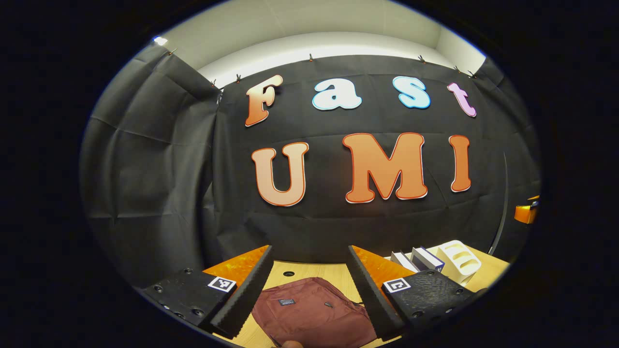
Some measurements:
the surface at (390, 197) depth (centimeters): 58.3
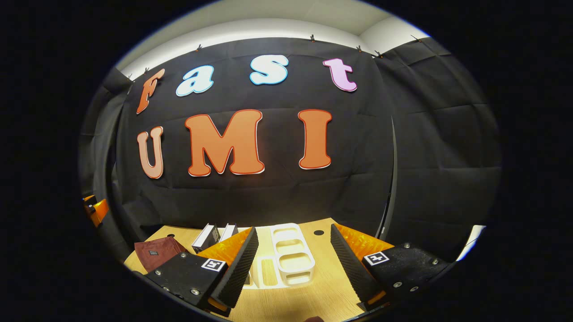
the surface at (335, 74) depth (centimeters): 60.3
